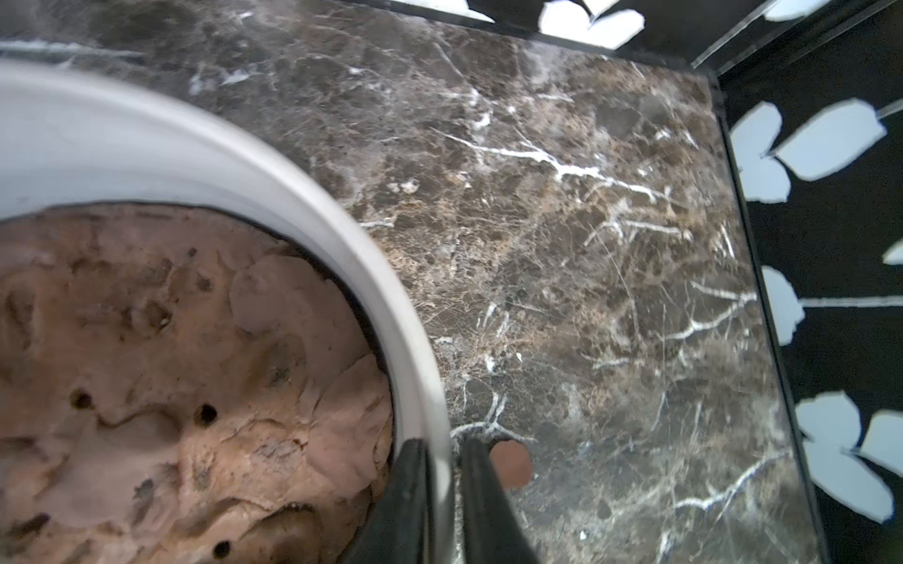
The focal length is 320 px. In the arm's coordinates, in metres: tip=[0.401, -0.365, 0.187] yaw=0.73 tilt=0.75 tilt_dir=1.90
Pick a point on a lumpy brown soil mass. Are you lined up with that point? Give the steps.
Lumpy brown soil mass: pixel (195, 402)
Where the gripper would land if lowered vertically: (444, 452)
Gap right in the image ~ -0.083 m
Gap up in the image ~ 0.010 m
Image right, in the arm's axes = (cos(yaw), sin(yaw)) = (cos(0.73), sin(0.73)) = (0.745, 0.667)
Image up, in the arm's axes = (-sin(yaw), cos(yaw)) = (-0.667, 0.745)
Move = gap right * image right + gap up * image up = -0.083 * (0.745, 0.667) + 0.010 * (-0.667, 0.745) = (-0.069, -0.048) m
Goal = tip + move = (0.401, -0.365) + (-0.069, -0.048) = (0.332, -0.413) m
Length of the move = sqrt((-0.069)**2 + (-0.048)**2) = 0.084 m
Lined up (within 0.02 m)? 0.084 >= 0.02, so no
